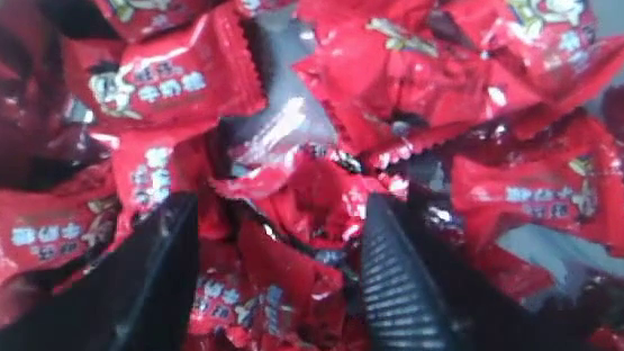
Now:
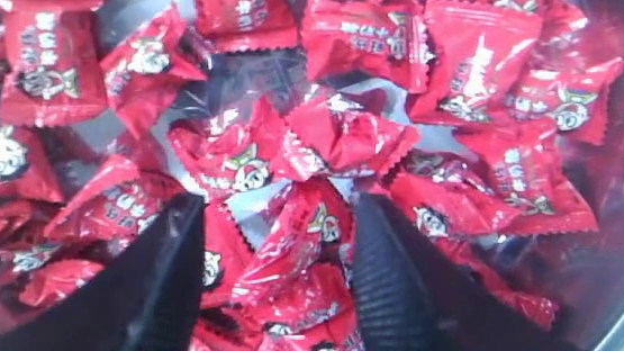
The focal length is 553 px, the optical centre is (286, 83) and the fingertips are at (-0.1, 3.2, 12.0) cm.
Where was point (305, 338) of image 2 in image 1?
out of view
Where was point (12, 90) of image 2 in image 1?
[126, 232]
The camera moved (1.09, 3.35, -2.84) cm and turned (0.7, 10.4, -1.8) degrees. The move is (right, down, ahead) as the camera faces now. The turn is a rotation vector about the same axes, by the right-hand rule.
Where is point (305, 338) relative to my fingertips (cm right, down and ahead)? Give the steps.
Match in image 1: out of view, so can't triangulate
Estimated depth: about 18.0 cm
Right of the camera = (x - centre x) * depth / focal length = (305 - 286) * 18.0 / 553 = 0.6 cm
Down from the camera = (y - centre y) * depth / focal length = (338 - 83) * 18.0 / 553 = 8.3 cm
Offset = (right, down, depth) - fingertips = (0.6, 8.3, 18.0) - (-0.1, 3.2, 12.0) = (0.7, 5.1, 6.0) cm
Is that point where the fingertips would close? no
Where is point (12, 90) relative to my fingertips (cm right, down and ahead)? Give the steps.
Match in image 1: (126, 232)
Lens distortion: small
Corrected for the turn = (126, 232) rotated by (-0.7, -10.4, 1.8) degrees = (4, 244)
Disparity in y = 244 - 90 = 154 px
Pixels from centre = 244 - 83 = 161 px
Depth = (focal length * move down - pixels from centre * move ahead) / disparity = (553 * 3.35 - 161 * (-2.84)) / 154 = (1852.55 - (-457.24)) / 154 = 2309.79 / 154 = 15.0 cm
Right of the camera = (x - centre x) * depth / focal length = (12 - 286) * 15.0 / 553 = -7.4 cm
Down from the camera = (y - centre y) * depth / focal length = (90 - 83) * 15.0 / 553 = 0.2 cm
Offset = (right, down, depth) - fingertips = (-7.4, 0.2, 15.0) - (-0.1, 3.2, 12.0) = (-7.3, -3.0, 3.0) cm
Is that point where the fingertips would close? no
